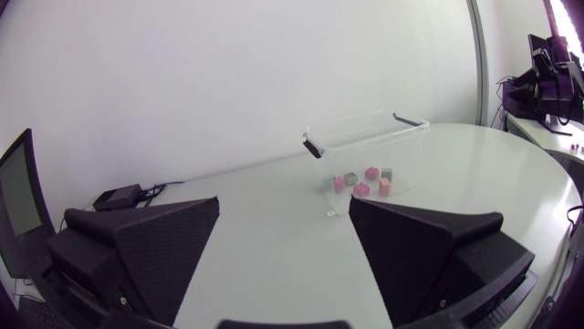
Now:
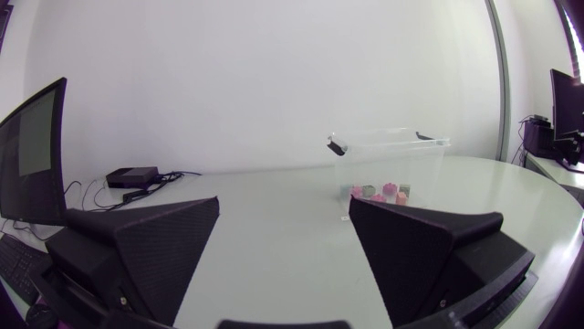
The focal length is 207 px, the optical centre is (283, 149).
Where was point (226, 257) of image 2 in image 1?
[227, 273]
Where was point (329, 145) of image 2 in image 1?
[305, 144]
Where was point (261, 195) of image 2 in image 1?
[246, 197]
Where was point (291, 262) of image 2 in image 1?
[288, 269]
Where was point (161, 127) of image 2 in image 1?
[135, 142]
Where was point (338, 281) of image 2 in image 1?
[335, 281]
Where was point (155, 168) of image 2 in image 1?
[137, 186]
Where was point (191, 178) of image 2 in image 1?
[174, 188]
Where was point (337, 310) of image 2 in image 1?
[336, 309]
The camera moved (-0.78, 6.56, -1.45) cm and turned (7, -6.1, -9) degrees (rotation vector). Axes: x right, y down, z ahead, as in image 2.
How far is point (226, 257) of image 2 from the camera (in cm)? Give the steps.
In image 1: (227, 273)
Lens distortion: too large to triangulate
Depth by eye: about 34.0 cm
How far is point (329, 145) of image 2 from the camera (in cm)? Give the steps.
In image 1: (305, 144)
Lens distortion: small
With the camera's turn undone = (305, 144) rotated by (-7, 6.1, 9) degrees = (326, 175)
Parallax in y = 175 - 145 = 30 px
Pixels from centre = 175 - 149 = 26 px
Depth = (focal length * move down - pixels from centre * move ahead) / parallax = (207 * 6.56 - 26 * (-1.45)) / 30 = (1357.92 - (-37.7)) / 30 = 1395.62 / 30 = 46.5 cm
